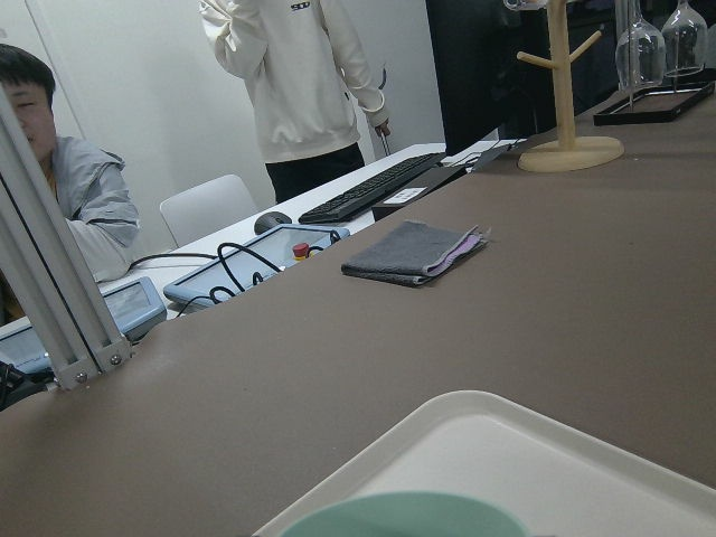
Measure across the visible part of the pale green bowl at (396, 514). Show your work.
Real size ~ 9.0 cm
Edges: (311, 514), (509, 514)
Size in the image = 509 - 311 = 198 px
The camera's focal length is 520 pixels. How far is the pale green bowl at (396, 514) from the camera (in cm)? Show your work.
Distance from the camera = focal length * real size / size in the image = 520 * 9.0 / 198 = 23.6 cm
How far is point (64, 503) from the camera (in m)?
0.345
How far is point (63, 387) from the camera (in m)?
0.484
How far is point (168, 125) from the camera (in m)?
2.349
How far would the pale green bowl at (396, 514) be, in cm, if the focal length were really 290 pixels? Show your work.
Distance from the camera = focal length * real size / size in the image = 290 * 9.0 / 198 = 13.2 cm
